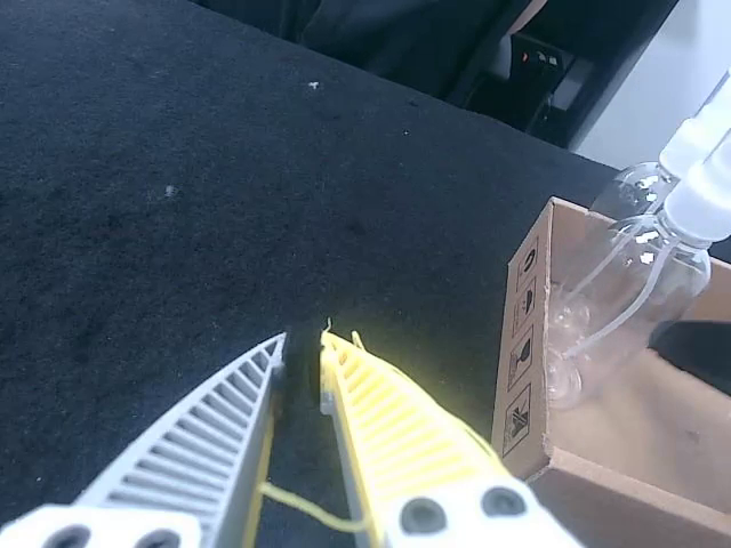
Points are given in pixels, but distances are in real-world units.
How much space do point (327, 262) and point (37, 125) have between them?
0.185 m

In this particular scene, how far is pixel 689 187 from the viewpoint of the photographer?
17.2 centimetres

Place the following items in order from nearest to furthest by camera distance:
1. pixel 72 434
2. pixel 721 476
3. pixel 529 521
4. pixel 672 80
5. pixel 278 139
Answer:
pixel 529 521, pixel 72 434, pixel 721 476, pixel 278 139, pixel 672 80

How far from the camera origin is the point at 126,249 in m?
0.253

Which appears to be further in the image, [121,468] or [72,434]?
[72,434]

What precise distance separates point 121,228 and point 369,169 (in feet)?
0.514

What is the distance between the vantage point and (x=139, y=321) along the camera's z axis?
228 millimetres

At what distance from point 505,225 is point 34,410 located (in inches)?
10.67

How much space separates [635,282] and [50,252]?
0.829 feet

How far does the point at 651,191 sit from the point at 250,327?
181mm

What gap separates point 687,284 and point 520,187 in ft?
0.624

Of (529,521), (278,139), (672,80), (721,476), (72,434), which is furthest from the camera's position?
(672,80)

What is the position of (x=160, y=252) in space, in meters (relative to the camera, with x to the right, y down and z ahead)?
(-0.095, -0.007, 0.256)

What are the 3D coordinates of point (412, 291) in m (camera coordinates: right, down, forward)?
(0.032, 0.013, 0.277)

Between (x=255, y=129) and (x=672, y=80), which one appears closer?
(x=255, y=129)

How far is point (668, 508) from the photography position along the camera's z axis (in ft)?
0.536

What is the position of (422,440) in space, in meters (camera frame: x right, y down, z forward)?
(0.012, 0.031, 0.093)

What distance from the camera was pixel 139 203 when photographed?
0.274 metres

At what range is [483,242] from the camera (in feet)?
1.046

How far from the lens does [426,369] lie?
0.246 meters

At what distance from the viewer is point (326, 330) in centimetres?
24.7

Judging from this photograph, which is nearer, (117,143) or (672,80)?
(117,143)

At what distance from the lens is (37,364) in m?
0.205
